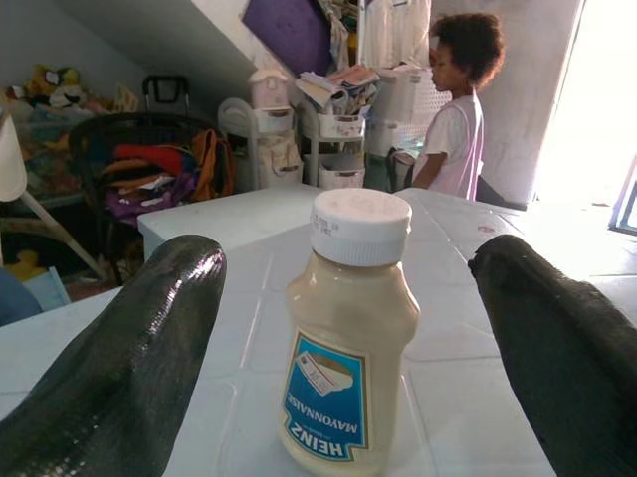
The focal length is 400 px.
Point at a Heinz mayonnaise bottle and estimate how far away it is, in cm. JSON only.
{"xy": [349, 348], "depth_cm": 15.8}
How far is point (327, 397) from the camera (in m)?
0.17
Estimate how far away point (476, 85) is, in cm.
114.4
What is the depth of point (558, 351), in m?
0.07
